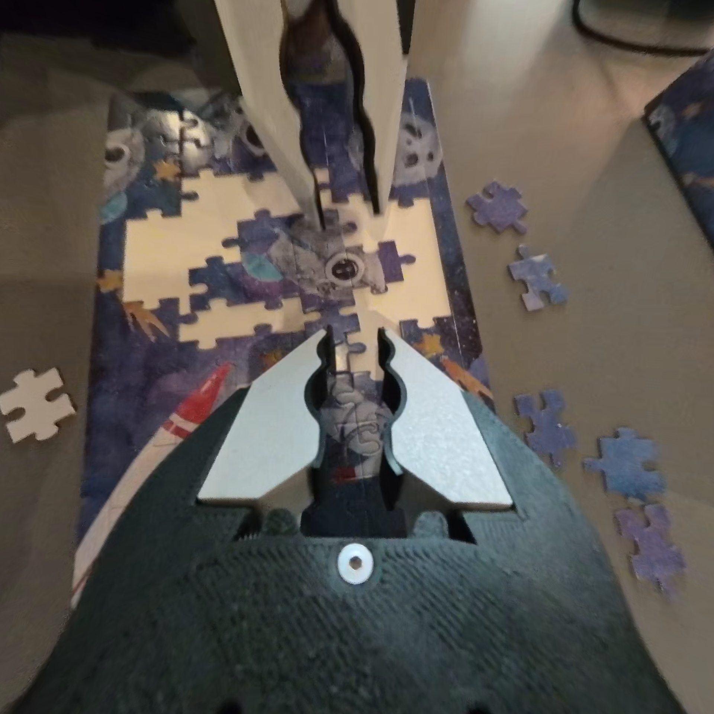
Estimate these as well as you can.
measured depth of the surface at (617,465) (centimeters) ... 16.0
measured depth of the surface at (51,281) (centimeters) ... 17.1
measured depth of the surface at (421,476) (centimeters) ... 6.8
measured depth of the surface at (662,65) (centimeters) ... 22.6
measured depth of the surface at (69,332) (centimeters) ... 16.6
